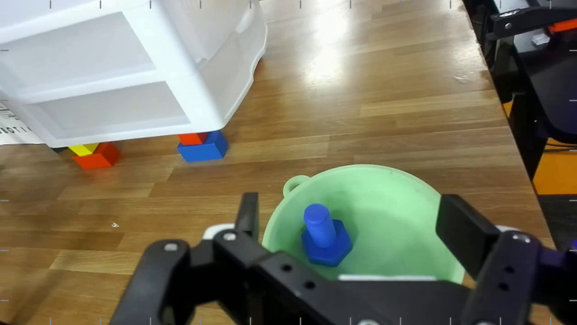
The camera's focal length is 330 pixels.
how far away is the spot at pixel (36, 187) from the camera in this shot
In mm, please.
556 millimetres
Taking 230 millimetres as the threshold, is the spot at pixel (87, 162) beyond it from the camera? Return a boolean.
true
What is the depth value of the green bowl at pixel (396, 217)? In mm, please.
322 millimetres
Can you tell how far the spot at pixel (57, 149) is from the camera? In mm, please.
624 millimetres
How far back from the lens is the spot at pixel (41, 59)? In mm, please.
383 millimetres
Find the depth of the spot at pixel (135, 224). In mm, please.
424 millimetres
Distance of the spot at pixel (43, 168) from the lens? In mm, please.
593 millimetres
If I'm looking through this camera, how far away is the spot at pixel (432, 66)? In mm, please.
469 millimetres
